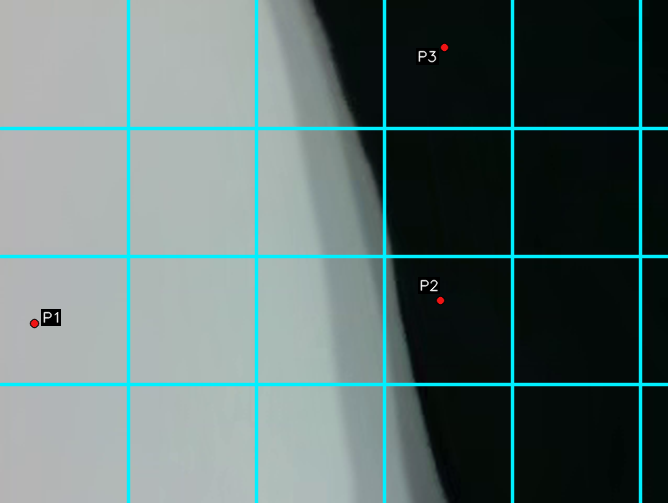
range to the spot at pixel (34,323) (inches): 7.5
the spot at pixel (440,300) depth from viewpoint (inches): 8.3
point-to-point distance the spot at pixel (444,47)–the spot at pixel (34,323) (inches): 3.3
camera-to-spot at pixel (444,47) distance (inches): 8.8
